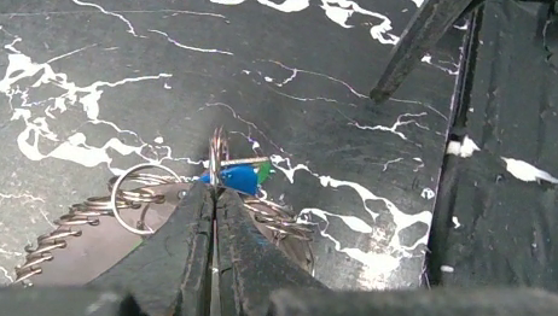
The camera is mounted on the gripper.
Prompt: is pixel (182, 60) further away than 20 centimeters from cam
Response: Yes.

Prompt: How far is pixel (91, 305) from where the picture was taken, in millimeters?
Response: 32 millimeters.

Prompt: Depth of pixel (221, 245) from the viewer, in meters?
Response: 0.099 meters.

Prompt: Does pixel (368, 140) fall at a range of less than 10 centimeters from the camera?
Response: No.

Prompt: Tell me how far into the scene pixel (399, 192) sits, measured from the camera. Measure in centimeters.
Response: 27.7 centimeters.

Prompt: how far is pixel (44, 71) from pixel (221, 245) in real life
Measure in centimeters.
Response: 23.3 centimeters.

